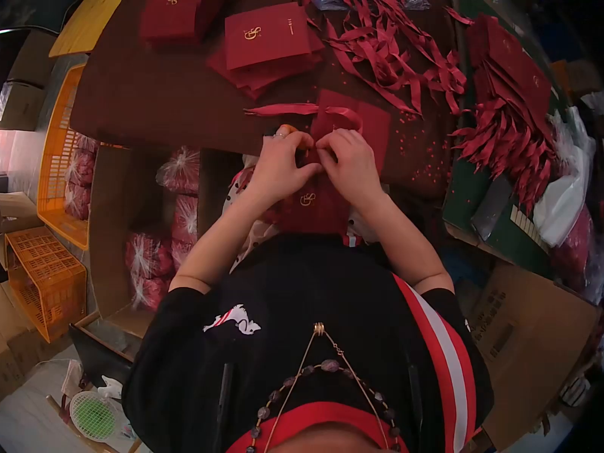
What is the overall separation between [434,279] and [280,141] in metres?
0.325

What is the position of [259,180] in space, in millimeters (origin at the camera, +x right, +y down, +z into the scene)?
(-59, -64, 317)

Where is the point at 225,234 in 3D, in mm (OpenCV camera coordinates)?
(-106, 12, 314)

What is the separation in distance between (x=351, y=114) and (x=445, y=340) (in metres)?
0.348

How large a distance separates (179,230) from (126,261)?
29.0 centimetres

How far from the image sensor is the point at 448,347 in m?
0.174

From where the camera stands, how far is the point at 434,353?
175mm

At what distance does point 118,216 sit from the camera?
2.134 feet

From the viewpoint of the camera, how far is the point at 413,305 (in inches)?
9.47

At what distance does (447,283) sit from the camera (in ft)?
1.055

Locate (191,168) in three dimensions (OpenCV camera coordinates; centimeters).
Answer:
(-31.1, -16.9, 59.4)

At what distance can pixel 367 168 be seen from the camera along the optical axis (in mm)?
307

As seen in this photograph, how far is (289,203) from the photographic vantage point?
460 mm

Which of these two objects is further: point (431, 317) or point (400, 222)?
point (400, 222)

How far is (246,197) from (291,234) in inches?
6.71

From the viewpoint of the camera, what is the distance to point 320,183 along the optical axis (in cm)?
45.7

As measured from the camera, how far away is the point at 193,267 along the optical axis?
1.086 feet

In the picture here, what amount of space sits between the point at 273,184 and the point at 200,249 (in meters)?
0.150

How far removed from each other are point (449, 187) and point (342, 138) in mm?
254
